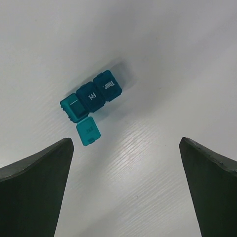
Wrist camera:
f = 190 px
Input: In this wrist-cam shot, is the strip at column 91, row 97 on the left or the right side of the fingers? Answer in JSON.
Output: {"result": "left"}
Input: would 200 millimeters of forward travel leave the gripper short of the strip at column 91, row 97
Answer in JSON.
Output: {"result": false}
